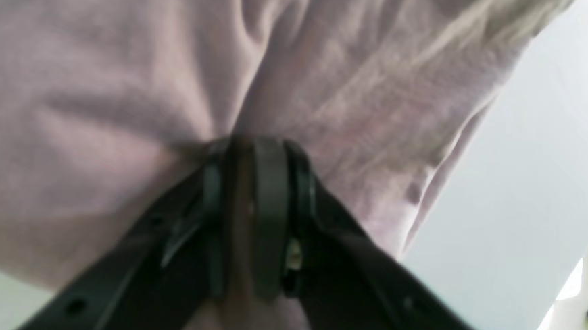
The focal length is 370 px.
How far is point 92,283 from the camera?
6.1 cm

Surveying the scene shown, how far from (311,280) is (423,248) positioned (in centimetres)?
9.4

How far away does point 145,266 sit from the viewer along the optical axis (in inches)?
2.70

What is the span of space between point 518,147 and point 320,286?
0.14 m

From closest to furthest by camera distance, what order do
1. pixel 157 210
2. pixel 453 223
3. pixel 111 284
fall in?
pixel 111 284
pixel 157 210
pixel 453 223

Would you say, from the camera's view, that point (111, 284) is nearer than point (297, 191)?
Yes

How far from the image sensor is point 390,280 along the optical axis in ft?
0.23

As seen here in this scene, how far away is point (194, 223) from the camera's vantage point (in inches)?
3.29

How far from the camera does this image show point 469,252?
0.577 ft

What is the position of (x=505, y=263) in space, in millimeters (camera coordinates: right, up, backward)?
(100, -48, -184)

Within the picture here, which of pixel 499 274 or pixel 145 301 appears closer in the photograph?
pixel 145 301

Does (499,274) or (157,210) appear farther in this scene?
(499,274)

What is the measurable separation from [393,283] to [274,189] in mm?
37

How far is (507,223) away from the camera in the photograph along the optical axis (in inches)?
7.18

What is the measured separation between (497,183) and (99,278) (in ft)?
0.57

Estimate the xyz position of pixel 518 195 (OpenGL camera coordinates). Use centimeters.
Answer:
(10.4, -1.5, -18.4)

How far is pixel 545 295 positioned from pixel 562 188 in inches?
2.19

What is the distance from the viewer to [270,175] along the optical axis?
0.09 meters

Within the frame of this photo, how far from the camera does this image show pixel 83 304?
5.8cm

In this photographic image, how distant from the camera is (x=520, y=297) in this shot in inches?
7.52

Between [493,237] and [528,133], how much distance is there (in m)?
0.05

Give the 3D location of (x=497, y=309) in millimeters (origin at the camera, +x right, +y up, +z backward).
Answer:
(98, -71, -187)

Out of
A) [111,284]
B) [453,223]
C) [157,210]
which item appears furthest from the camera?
[453,223]
